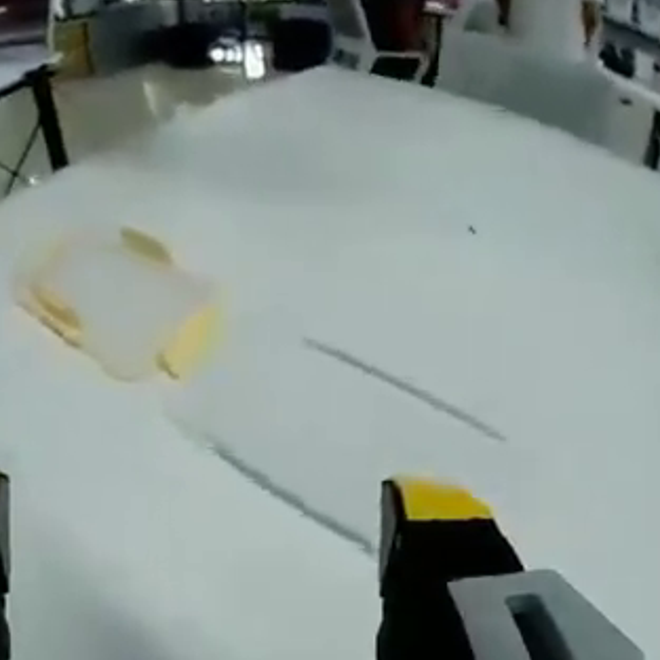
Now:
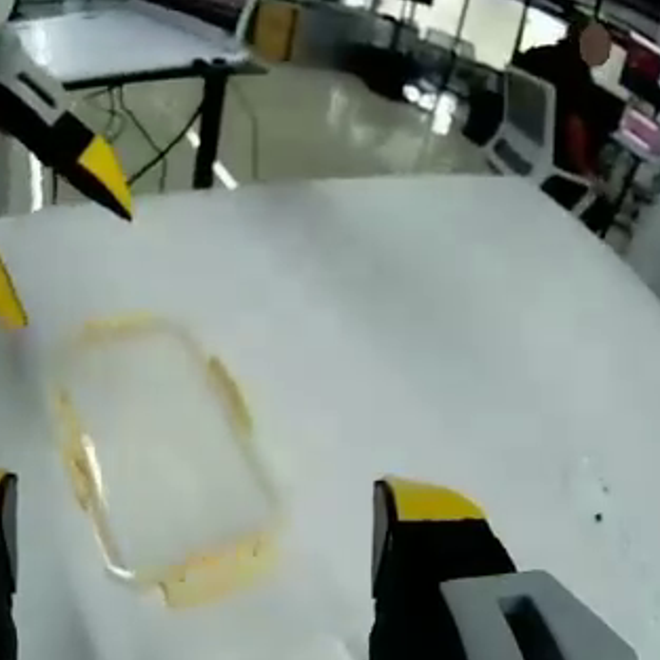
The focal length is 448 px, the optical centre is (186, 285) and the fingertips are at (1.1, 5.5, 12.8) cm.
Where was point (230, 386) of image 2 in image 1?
[154, 247]
